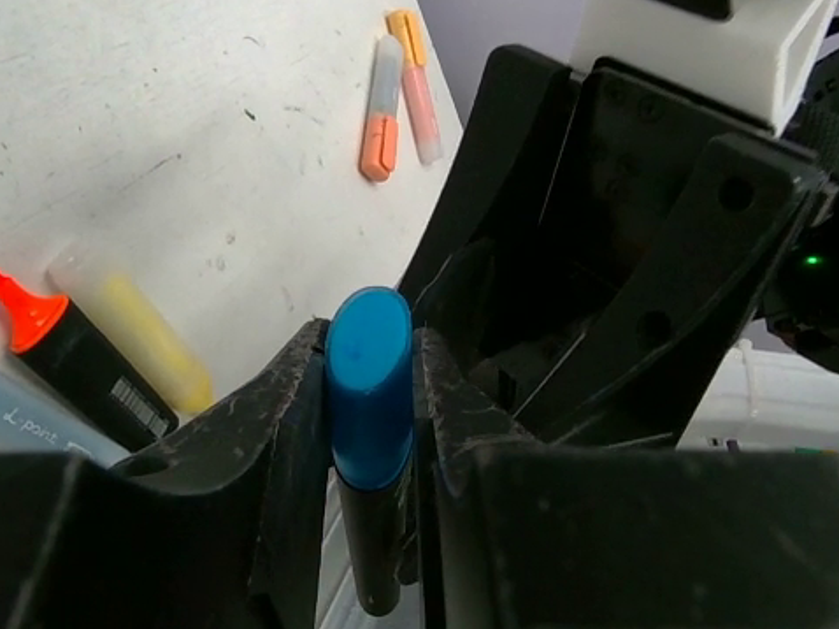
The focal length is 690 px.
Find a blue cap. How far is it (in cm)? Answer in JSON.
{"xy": [371, 327], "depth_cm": 12.8}
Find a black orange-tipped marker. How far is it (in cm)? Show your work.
Pixel: (55, 339)
Edges: (47, 381), (98, 330)
Apparent span = √((98 − 47)² + (381 − 330)²) = 72 px
True span ≈ 2.5 cm
Depth = focal length × true span ÷ apparent span = 690 × 2.5 ÷ 72 = 24.0 cm
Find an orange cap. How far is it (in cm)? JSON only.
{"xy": [32, 313], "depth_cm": 23.9}
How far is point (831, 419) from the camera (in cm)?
40.5
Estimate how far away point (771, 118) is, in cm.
15.1
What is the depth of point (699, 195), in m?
0.15
